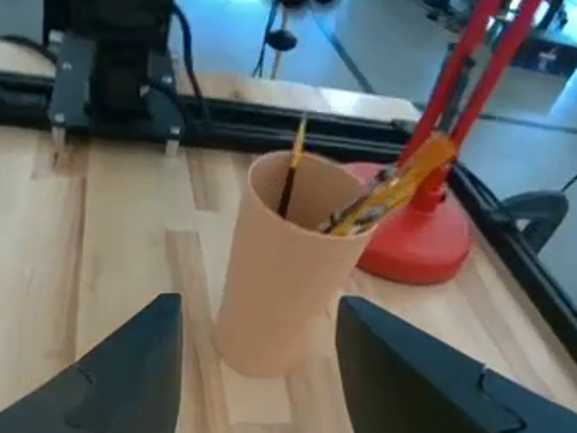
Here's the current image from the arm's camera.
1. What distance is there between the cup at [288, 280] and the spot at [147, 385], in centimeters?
23.2 cm.
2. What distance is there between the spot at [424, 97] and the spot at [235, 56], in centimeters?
112.0 cm.
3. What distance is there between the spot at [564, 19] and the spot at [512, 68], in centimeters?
90.3 cm.
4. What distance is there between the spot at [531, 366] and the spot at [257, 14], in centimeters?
325.9 cm.
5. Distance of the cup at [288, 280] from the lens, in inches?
12.0 in.
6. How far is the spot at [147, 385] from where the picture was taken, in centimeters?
7.2 cm.
